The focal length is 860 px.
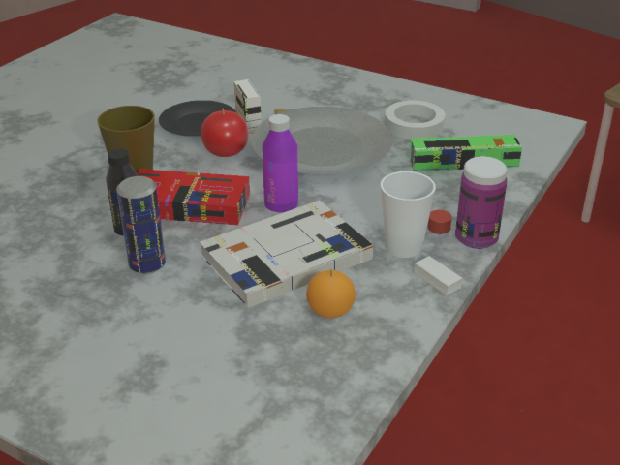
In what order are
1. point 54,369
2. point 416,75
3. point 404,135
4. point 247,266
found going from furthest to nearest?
point 416,75
point 404,135
point 247,266
point 54,369

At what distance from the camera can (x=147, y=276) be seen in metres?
1.213

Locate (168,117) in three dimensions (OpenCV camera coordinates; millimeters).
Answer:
(-261, -211, 1587)

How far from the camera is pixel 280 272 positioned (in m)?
1.179

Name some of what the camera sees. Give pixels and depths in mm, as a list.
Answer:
- cylinder (440, 222): 1282 mm
- can (141, 224): 1166 mm

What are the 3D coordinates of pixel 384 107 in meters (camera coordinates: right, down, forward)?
(0.141, -0.239, 1.643)

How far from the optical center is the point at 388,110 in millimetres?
1577

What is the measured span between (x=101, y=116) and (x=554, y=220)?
189.8 cm

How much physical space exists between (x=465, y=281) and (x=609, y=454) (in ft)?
3.628

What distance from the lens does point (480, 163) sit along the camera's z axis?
1.221 meters

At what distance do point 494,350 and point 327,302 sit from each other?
1380 mm

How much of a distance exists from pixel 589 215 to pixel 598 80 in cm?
115.3

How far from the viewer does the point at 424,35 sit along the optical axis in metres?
4.227

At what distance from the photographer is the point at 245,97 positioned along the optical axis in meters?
1.517

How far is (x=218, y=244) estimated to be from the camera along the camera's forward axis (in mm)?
1234

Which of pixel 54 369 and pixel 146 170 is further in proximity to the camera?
pixel 146 170

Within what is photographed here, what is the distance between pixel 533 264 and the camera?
8.826 ft

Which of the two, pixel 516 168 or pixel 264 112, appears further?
pixel 264 112
